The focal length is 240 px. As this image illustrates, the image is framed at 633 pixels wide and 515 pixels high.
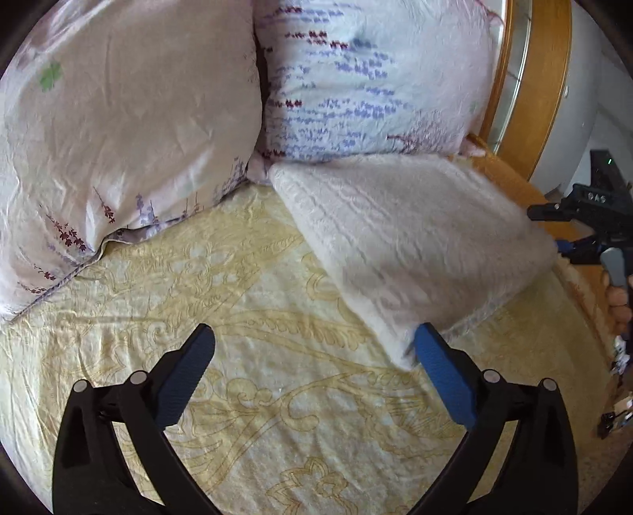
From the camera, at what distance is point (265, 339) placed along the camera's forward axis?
0.538 ft

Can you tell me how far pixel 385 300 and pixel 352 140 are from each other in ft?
0.715

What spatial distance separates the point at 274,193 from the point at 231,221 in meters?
0.065

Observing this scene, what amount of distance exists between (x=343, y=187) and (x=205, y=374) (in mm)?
192

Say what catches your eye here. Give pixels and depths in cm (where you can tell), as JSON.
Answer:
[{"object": "yellow bedspread", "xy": [245, 301], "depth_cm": 18.3}, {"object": "folded cream cable-knit garment", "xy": [415, 246]}]

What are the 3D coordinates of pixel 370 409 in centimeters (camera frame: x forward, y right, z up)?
(13.2, 3.6, -9.7)

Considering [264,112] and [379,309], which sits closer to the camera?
[379,309]

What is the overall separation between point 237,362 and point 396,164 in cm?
26.9

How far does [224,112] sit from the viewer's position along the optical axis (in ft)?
0.617

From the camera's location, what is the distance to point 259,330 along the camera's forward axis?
16.8cm

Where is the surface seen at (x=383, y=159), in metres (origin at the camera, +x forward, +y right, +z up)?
(0.277, 0.085, 0.123)

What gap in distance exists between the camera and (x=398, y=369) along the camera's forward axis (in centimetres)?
14.9

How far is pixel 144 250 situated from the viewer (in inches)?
8.35

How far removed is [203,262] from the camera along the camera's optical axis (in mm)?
207

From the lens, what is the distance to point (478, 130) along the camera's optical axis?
52.6cm

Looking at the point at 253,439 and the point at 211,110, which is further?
the point at 211,110

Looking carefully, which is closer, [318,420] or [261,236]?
[318,420]

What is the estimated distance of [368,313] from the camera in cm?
14.4
